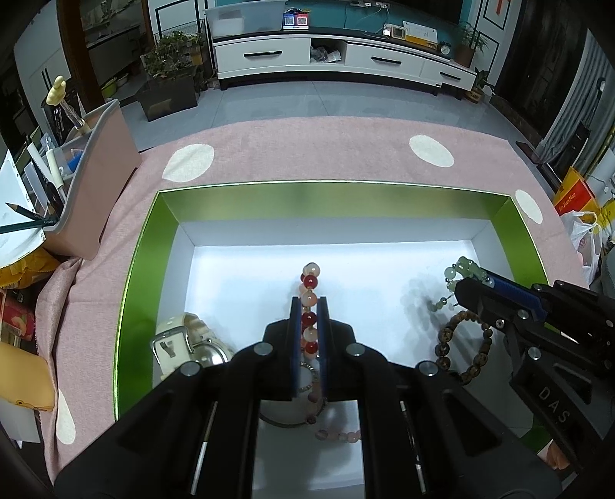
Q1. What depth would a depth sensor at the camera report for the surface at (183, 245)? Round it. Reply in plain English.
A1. Depth: 17 cm.

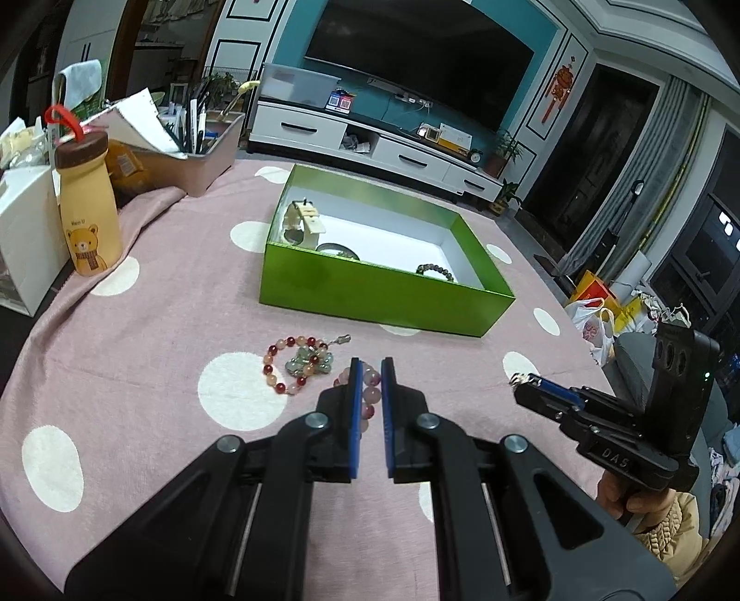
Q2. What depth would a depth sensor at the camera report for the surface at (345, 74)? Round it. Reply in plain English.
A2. Depth: 159 cm.

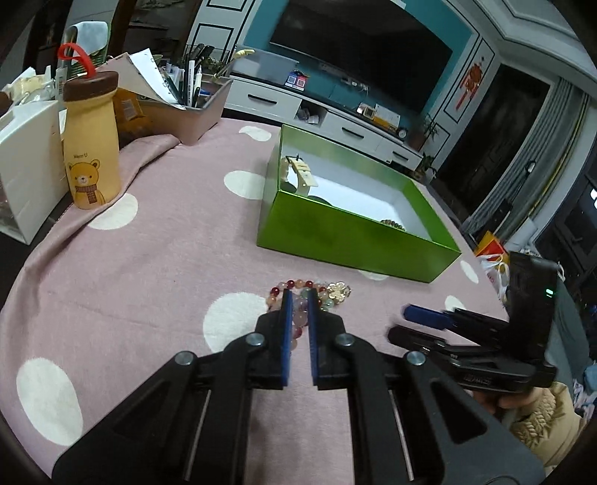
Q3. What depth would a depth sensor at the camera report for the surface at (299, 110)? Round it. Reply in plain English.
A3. Depth: 171 cm.

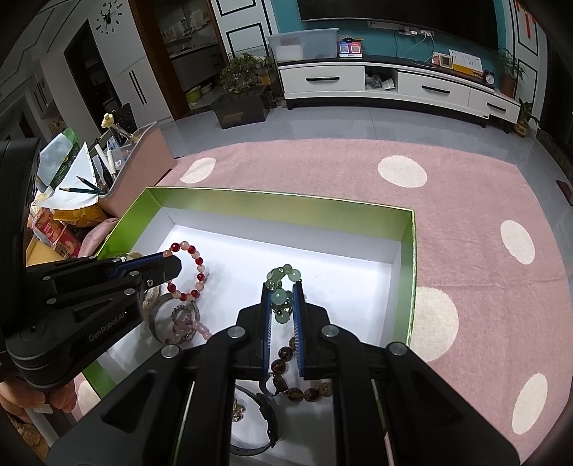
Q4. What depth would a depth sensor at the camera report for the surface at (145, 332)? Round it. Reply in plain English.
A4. Depth: 19 cm.

